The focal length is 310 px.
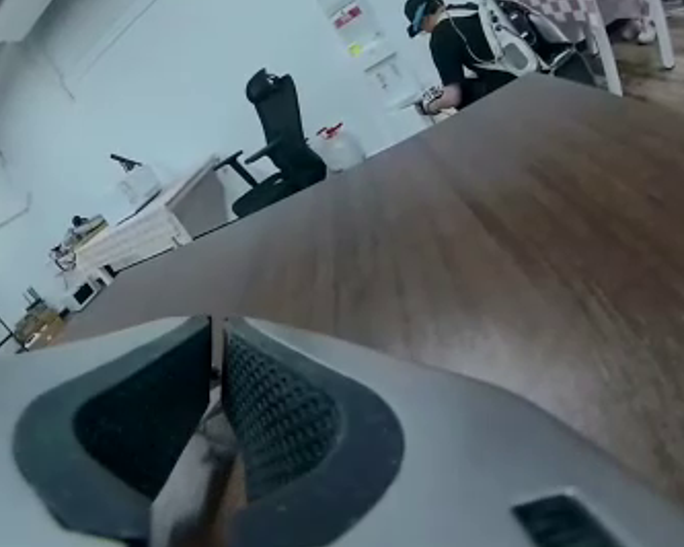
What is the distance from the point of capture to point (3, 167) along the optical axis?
218.0 centimetres

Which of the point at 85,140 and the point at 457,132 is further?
the point at 85,140

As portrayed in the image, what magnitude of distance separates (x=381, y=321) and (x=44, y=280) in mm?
4349

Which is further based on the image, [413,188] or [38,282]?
[38,282]

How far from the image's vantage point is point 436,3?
4.156 ft

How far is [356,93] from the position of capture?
6.609ft

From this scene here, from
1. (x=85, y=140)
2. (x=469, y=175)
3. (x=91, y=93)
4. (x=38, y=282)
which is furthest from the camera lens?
(x=38, y=282)

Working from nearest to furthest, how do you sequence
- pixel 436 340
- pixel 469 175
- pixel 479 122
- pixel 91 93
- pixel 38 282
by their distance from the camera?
1. pixel 436 340
2. pixel 469 175
3. pixel 479 122
4. pixel 91 93
5. pixel 38 282

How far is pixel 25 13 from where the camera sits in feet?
3.257

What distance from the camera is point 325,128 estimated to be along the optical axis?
6.908ft

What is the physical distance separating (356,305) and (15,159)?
4383 millimetres

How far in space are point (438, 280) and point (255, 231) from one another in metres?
0.409

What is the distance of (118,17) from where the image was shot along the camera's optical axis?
1.451m

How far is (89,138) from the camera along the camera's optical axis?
6.863 feet

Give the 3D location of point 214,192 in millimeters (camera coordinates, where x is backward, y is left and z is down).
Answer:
(-2373, 1033, -646)

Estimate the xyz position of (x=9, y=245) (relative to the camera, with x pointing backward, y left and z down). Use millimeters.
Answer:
(-2336, 3803, -2)

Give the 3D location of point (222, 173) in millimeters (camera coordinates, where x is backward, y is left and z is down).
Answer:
(-2364, 964, -807)

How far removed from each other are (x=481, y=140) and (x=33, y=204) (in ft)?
14.817

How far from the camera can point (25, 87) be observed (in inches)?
65.28

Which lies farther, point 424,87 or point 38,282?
point 38,282

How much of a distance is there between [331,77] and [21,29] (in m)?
2.828

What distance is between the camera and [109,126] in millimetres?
2033

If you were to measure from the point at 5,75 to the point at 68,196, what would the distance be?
1670 mm
